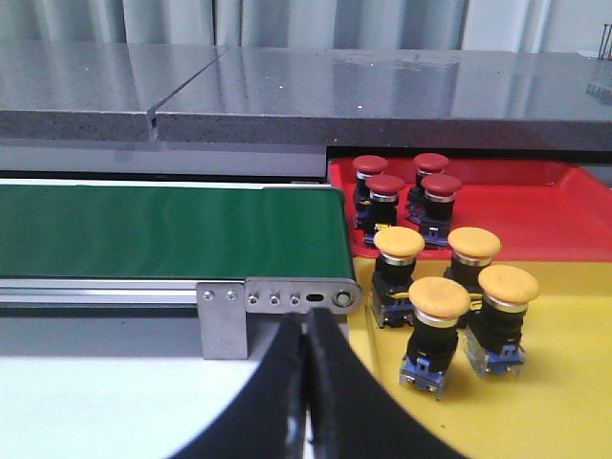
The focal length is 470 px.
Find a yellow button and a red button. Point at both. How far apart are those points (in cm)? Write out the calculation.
Yellow button: pixel (438, 296), depth: about 29.7 cm
Red button: pixel (370, 164), depth: about 49.5 cm
Difference across the image: about 10.7 cm
Depth difference = 49.5 - 29.7 = 19.8 cm
Distance = sqrt(difference across the image^2 + depth difference^2) = sqrt(10.7^2 + 19.8^2) = 22.5 cm
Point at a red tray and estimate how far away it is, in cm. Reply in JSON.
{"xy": [547, 209], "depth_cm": 56.7}
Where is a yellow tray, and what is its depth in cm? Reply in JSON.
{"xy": [551, 411], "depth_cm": 30.9}
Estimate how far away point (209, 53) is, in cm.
102.0
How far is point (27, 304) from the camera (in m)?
0.34
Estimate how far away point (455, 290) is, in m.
0.30
